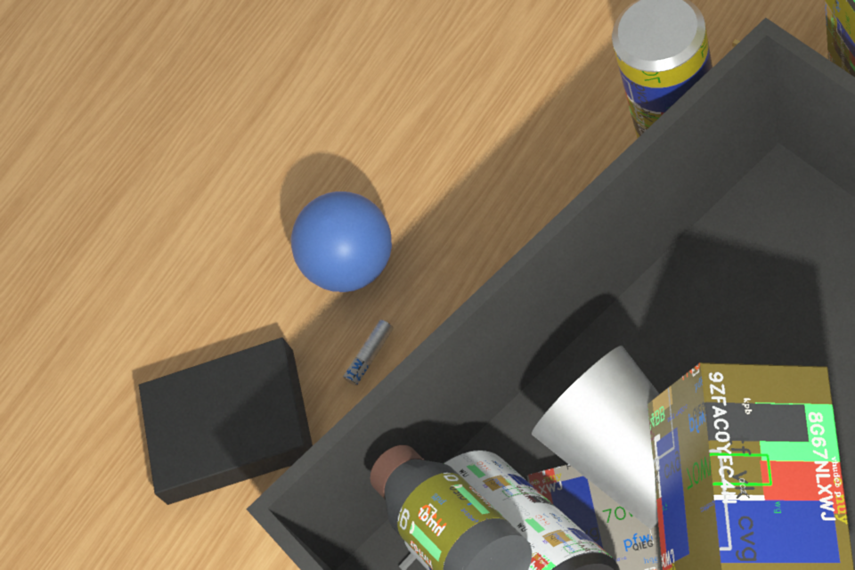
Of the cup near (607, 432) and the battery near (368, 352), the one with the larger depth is the battery.
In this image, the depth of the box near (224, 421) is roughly 98.7cm.
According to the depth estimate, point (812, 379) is 79.6cm from the camera.
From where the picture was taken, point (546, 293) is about 91.0cm away.
